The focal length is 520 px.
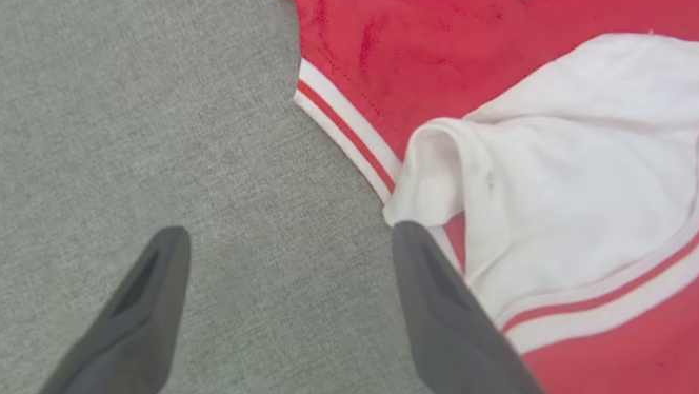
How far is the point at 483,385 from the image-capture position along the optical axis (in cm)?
6.9

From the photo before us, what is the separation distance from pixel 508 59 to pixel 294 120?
87mm

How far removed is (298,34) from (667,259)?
16.4 cm

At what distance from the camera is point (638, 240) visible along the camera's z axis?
0.585ft

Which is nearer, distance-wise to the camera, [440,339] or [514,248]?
[440,339]

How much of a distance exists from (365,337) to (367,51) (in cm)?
10.9

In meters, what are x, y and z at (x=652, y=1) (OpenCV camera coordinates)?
(0.125, -0.081, 0.217)

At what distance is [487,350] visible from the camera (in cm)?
7.3

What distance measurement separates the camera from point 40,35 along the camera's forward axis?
22.9 centimetres

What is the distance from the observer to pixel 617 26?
213 mm

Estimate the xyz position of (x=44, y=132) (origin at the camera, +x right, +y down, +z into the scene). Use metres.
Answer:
(-0.131, -0.028, 0.213)

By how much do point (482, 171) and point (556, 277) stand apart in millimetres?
43

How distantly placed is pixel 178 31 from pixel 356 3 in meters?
0.082

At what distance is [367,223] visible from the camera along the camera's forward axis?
19.8cm

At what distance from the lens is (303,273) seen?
0.193 m

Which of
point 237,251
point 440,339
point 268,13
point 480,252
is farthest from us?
point 268,13

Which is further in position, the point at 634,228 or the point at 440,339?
the point at 634,228

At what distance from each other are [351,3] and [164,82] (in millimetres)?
86

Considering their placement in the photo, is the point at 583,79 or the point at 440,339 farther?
the point at 583,79

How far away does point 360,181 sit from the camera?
0.663ft

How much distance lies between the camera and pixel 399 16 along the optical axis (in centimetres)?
20.3

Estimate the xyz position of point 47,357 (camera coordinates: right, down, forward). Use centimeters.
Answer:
(-11.3, 6.1, 18.6)

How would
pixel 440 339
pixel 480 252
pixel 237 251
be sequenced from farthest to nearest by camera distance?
1. pixel 237 251
2. pixel 480 252
3. pixel 440 339
